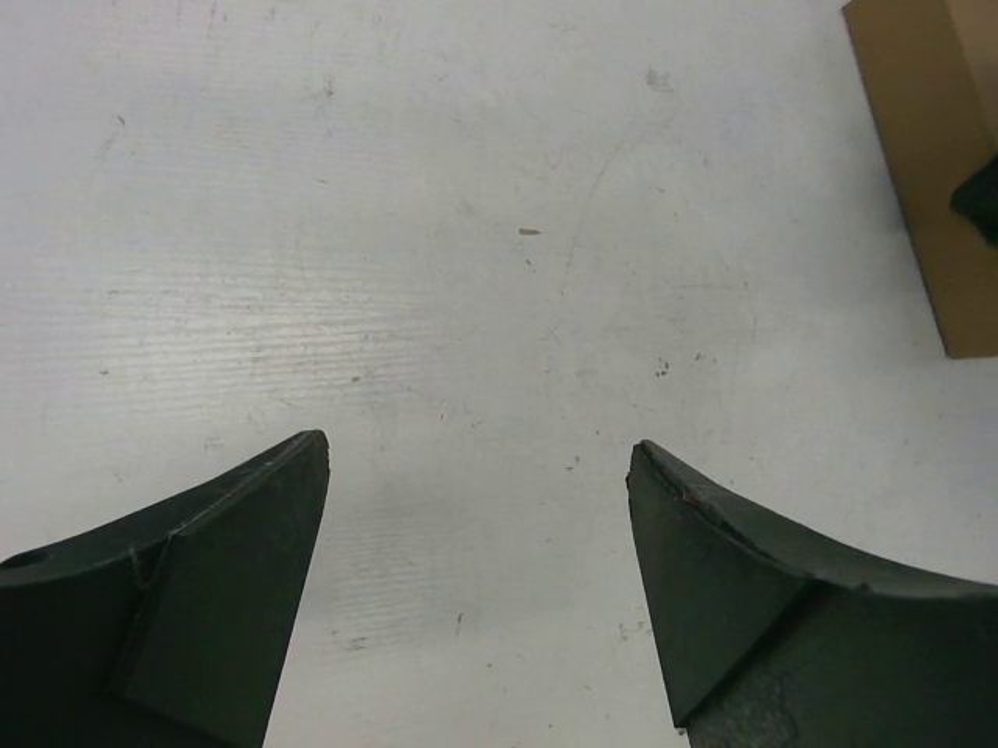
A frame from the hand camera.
Q1. Say how far the tool tip is from the box at 927,53. Report lengths in millimeters. Tell me briefly.
A1. About 428 millimeters straight-line.

